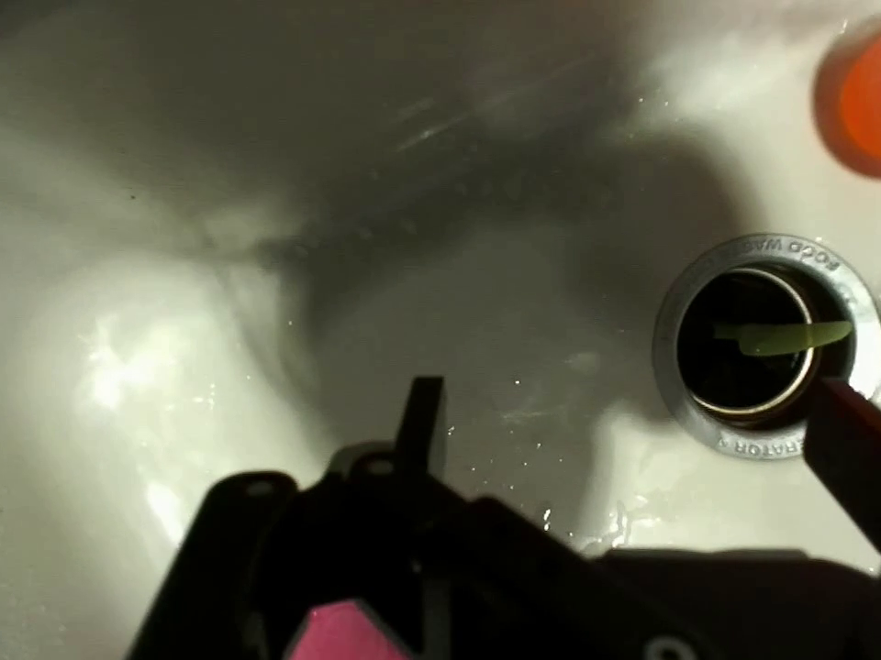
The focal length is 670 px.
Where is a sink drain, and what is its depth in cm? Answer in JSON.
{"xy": [673, 354], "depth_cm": 33.7}
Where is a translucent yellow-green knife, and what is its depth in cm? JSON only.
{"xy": [785, 339], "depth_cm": 33.7}
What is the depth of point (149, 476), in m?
0.330
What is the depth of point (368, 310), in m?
0.332
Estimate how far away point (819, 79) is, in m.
0.322
